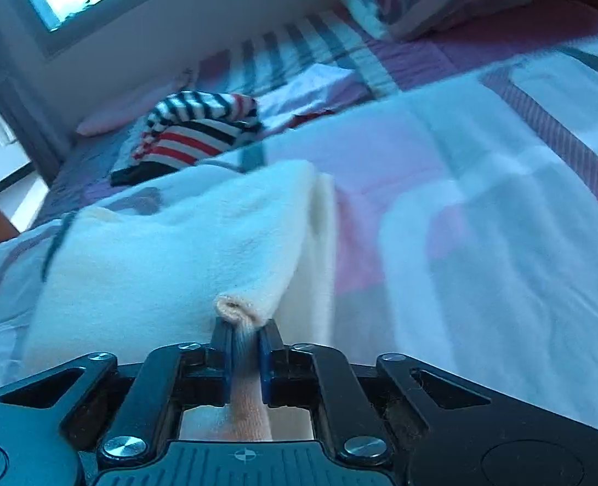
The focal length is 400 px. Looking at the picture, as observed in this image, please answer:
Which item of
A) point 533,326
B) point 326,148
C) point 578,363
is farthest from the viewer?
point 326,148

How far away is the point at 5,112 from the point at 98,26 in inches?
23.70

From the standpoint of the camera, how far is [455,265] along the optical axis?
21.2 cm

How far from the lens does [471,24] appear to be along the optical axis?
975mm

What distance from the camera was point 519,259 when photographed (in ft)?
0.645

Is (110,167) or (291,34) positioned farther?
(291,34)

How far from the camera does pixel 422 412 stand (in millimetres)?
67

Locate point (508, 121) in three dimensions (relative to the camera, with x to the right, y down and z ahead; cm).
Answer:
(16.1, -8.8, 26.8)

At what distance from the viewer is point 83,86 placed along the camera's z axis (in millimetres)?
1584

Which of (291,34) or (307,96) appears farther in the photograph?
(291,34)

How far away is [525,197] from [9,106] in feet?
6.541

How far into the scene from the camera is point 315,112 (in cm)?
87.1

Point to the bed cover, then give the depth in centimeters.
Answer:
(520, 235), 20.6 centimeters

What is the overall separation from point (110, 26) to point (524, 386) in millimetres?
1876

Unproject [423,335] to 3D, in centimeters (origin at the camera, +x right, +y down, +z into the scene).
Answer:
(6.3, 4.6, 19.2)

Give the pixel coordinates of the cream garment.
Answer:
[185,250]

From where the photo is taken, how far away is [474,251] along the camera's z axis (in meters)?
0.213

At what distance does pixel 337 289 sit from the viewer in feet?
0.754

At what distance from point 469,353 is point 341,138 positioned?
8.26 inches
